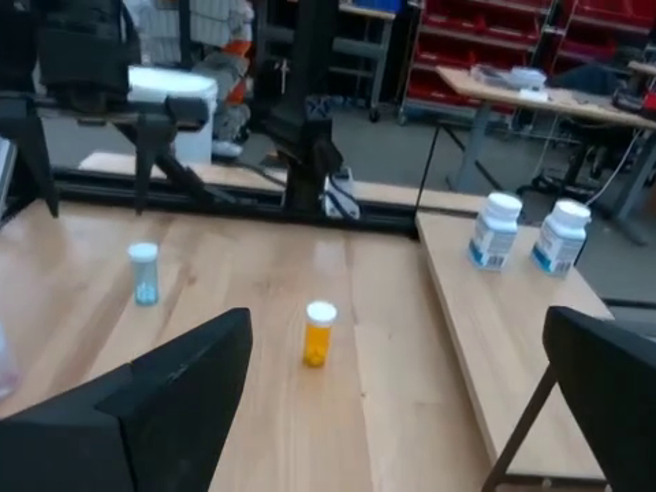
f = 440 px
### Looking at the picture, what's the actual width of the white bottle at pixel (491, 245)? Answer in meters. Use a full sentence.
The breadth of the white bottle at pixel (491, 245) is about 0.044m.

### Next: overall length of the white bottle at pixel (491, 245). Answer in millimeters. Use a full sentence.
Tip to tip, the white bottle at pixel (491, 245) measures about 90mm.

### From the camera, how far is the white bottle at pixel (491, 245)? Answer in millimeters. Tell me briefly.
The white bottle at pixel (491, 245) sits 508mm from the camera.

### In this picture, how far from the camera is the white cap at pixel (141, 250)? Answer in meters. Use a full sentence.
From the viewpoint of this photo, the white cap at pixel (141, 250) is 0.426m away.

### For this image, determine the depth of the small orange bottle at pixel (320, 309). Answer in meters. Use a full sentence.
The estimated depth of the small orange bottle at pixel (320, 309) from the camera is 0.394m.

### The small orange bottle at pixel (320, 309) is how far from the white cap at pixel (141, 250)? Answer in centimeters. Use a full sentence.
As the crow flies, the white cap at pixel (141, 250) to the small orange bottle at pixel (320, 309) is 18.6cm.

